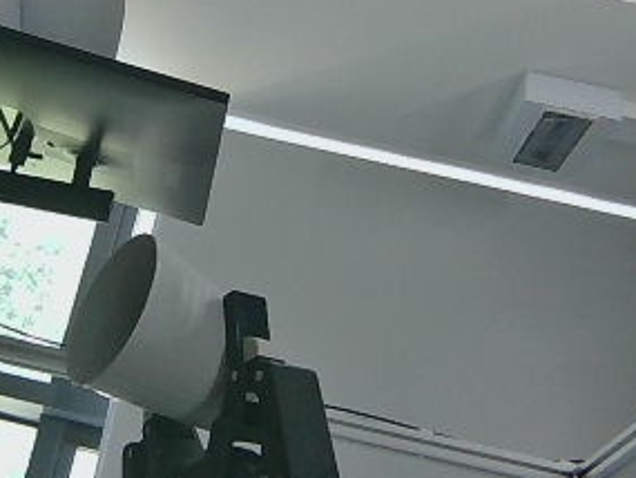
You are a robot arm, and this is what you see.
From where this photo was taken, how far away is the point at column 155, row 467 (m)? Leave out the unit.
0.511
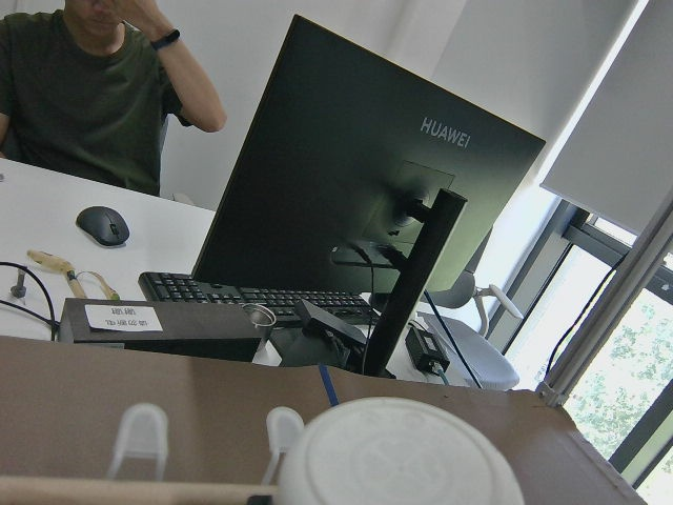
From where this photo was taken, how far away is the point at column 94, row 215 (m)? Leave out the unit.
0.855
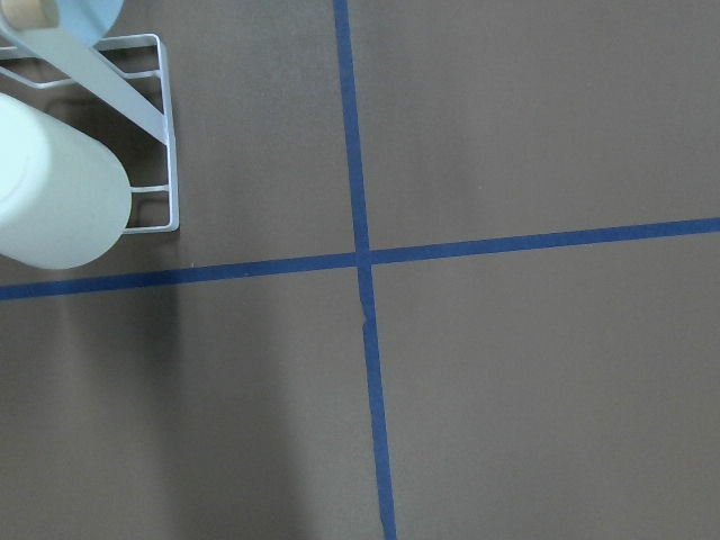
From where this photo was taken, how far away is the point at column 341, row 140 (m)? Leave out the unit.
0.360
